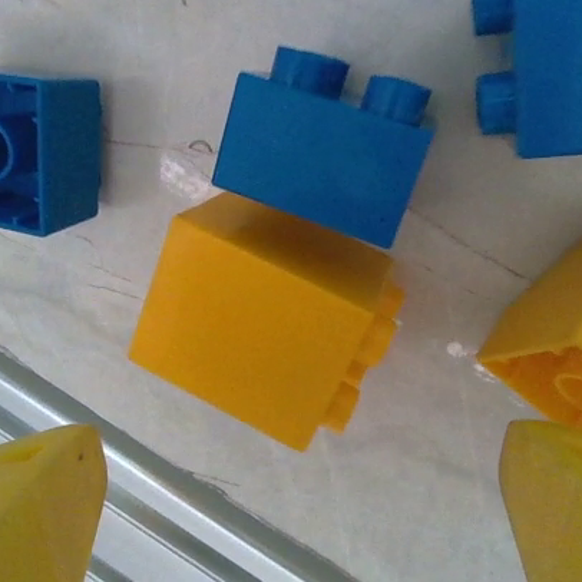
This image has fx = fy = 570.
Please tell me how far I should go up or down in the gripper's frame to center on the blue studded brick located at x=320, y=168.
Up by 1.7in
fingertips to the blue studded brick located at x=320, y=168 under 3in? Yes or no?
Yes
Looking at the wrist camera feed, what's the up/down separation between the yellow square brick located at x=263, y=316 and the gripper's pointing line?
Up by 0.7in
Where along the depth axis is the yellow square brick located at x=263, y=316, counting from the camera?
Approximately 3.9in
